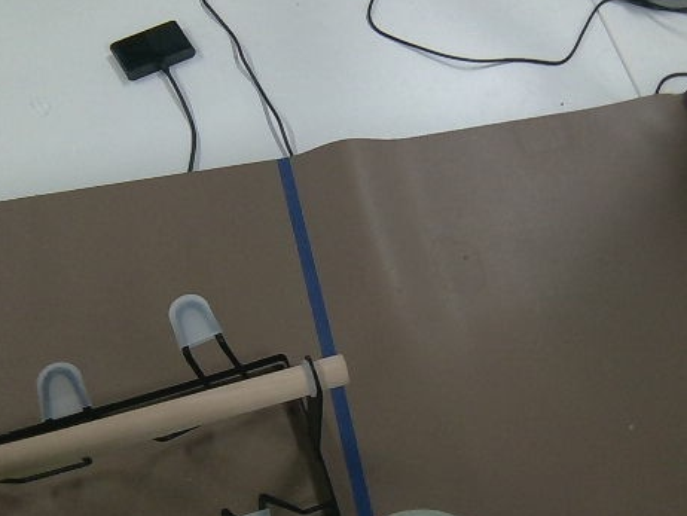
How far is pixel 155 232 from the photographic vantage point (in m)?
0.527

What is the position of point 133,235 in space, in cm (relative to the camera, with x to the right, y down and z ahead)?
(-15.7, -1.6, 52.5)

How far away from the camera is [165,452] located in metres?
0.452

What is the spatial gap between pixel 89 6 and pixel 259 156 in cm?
25.9

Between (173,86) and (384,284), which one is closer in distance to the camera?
(384,284)

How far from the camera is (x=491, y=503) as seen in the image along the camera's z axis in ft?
1.471

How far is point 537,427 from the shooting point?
18.65 inches

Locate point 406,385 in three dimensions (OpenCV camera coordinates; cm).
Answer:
(4.5, 9.0, 48.2)

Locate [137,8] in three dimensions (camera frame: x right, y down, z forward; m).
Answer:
(-0.218, -0.265, 0.758)

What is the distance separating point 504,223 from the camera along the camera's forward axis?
546 millimetres

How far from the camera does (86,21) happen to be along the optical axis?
0.746 meters

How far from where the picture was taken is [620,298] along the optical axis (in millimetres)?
522

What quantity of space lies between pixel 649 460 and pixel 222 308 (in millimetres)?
320

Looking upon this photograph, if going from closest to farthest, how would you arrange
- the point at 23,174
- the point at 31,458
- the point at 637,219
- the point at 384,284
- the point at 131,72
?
the point at 31,458 → the point at 384,284 → the point at 637,219 → the point at 23,174 → the point at 131,72

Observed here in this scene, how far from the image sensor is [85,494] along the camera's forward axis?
0.437 meters

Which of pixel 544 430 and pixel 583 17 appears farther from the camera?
pixel 583 17

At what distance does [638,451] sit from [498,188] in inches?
8.95

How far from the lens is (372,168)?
0.561 m

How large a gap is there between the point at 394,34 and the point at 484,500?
0.514 metres

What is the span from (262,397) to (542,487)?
10.02 inches

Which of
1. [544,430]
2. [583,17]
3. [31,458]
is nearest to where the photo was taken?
[31,458]

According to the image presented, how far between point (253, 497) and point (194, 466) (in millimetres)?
44

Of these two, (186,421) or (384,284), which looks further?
(384,284)
